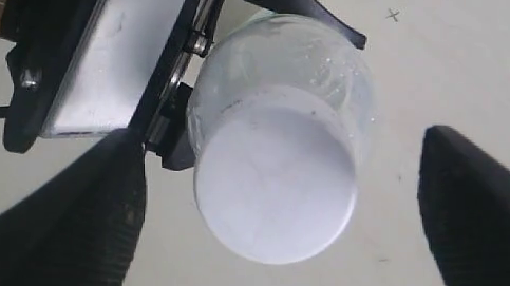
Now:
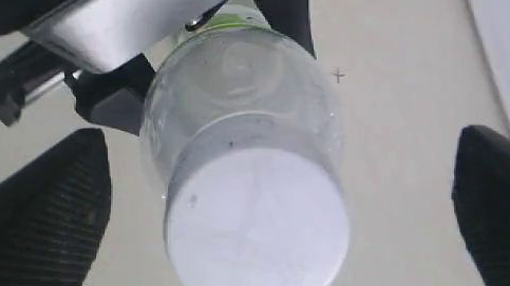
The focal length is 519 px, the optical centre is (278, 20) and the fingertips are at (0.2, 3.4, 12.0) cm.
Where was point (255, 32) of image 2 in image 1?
[254, 25]
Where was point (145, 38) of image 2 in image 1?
[131, 90]
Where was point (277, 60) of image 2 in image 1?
[274, 40]
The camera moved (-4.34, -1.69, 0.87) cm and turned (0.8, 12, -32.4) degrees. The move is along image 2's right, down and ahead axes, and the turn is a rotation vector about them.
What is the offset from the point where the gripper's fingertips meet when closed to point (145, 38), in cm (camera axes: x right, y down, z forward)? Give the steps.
Same point in image 1: (131, 90)
Lens distortion: small
With the camera's turn undone = (131, 90) rotated by (-0.8, -12, 32.4) degrees = (-9, -26)
Disparity in x = -9 − 145 = -154 px
Pixels from centre = -9 − 278 = -287 px
Depth = (focal length × move right − pixels from centre × move ahead) ÷ disparity = (519 × (-4.34) − (-287) × 0.87) ÷ (-154) = (-2252.46 − (-249.69)) ÷ (-154) = -2002.77 ÷ (-154) = 13.0 cm
Right of the camera = (x − centre x) × depth ÷ focal length = (145 − 278) × 13.0 ÷ 519 = -3.3 cm
Down from the camera = (y − centre y) × depth ÷ focal length = (38 − 20) × 13.0 ÷ 519 = 0.5 cm
Offset = (right, down, depth) − fingertips = (-3.3, 0.5, 13.0) − (0.2, 3.4, 12.0) = (-3.5, -2.9, 1.0) cm
Between the fingers? no
